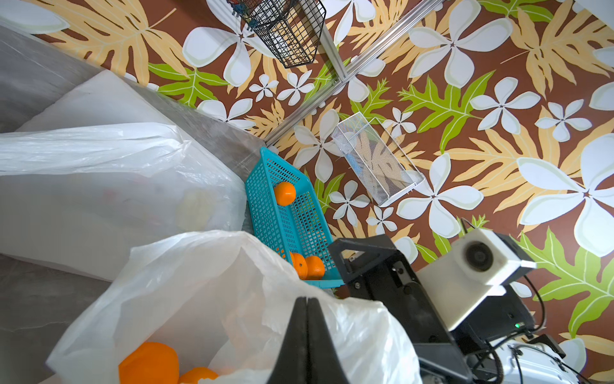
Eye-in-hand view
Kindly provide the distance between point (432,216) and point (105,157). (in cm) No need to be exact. 74 cm
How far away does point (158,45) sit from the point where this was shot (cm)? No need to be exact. 46 cm
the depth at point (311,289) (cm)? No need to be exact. 12 cm
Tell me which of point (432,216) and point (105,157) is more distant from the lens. point (432,216)
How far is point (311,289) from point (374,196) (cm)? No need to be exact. 54 cm
